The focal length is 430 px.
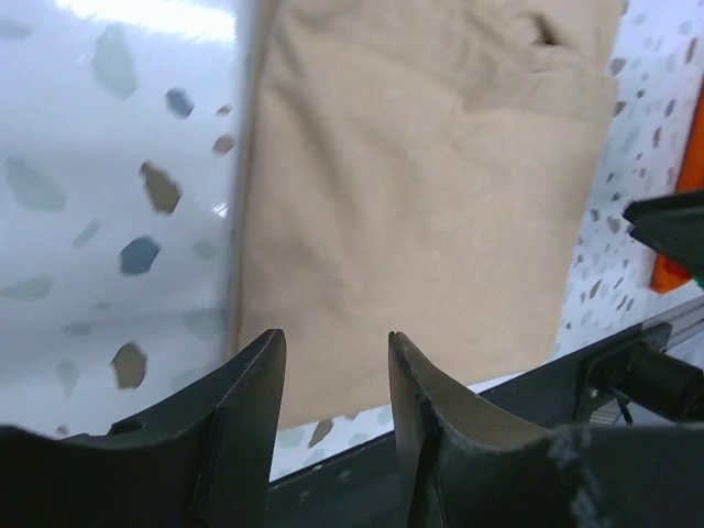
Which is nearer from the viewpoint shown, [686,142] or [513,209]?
[513,209]

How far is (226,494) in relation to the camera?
0.255ft

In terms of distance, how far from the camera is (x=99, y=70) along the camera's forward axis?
0.437ft

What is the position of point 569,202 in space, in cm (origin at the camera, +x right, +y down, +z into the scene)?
(15.6, -4.8, 31.6)

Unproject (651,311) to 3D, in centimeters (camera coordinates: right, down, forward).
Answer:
(34.1, 5.2, 49.4)

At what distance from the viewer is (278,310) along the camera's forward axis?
0.654 feet

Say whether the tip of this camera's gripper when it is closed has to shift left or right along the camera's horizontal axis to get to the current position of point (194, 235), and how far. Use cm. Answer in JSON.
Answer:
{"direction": "left", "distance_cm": 5.6}

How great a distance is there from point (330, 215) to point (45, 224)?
108mm

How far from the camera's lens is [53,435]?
0.159 metres

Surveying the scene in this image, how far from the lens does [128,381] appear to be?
0.556 feet

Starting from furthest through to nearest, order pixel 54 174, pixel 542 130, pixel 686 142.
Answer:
1. pixel 686 142
2. pixel 542 130
3. pixel 54 174

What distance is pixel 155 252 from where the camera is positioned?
16.0 cm

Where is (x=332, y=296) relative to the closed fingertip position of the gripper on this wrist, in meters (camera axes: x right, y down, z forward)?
(-0.005, -0.010, 0.067)

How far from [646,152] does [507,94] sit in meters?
0.202

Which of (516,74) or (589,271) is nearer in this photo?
(516,74)

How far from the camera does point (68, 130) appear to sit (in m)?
0.133

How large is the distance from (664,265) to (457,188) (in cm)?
33.3

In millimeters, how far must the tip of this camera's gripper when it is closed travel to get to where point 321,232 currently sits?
67

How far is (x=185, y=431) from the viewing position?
6.5 cm

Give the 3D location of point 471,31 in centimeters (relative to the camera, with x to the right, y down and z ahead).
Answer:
(5.6, -11.8, 21.3)

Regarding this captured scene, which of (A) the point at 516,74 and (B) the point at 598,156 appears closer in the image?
(A) the point at 516,74

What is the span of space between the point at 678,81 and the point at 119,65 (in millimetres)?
418

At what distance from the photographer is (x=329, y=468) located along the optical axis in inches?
9.93

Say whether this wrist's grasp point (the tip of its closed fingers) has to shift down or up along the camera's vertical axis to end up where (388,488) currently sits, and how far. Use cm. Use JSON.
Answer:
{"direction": "down", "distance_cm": 12.6}

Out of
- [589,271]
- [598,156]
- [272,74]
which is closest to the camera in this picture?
[272,74]

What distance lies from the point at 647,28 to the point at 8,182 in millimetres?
387

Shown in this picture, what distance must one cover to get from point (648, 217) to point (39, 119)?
0.283m
